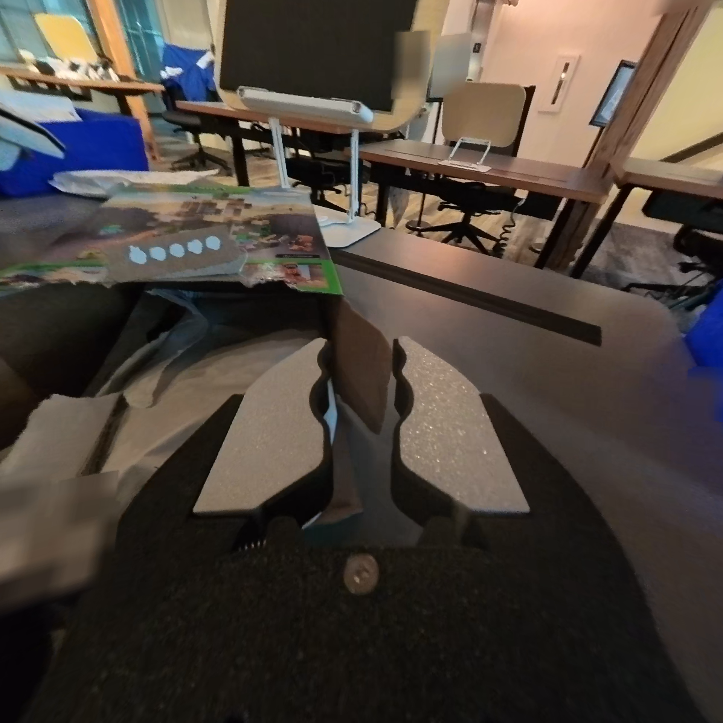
### If you measured straight from the spot at pixel [30, 41] to the spot at pixel [183, 492] with a ruler, what would you get?
(a) 877.3 cm
(b) 1701.3 cm
(c) 452.4 cm
(a)

### distance camera the spot at pixel [313, 435]
(a) 14.8 cm
(b) 8.0 cm
(c) 27.4 cm
(d) 50.6 cm
(b)

### Is it the spot at pixel [30, 41] or the spot at pixel [183, 492] that's farther from the camera?
(a) the spot at pixel [30, 41]
(b) the spot at pixel [183, 492]
(a)

### Looking at this photo, would you say the spot at pixel [366, 286] is nearer to the camera than the spot at pixel [0, 53]?
(a) Yes
(b) No
(a)

### Give me the depth of the spot at pixel [122, 124].
(a) 27.0 cm
(b) 61.2 cm
(c) 92.2 cm
(d) 40.6 cm
(b)

### Camera distance of the spot at pixel [593, 96]?
(a) 991.0 cm
(b) 469.4 cm
(b)

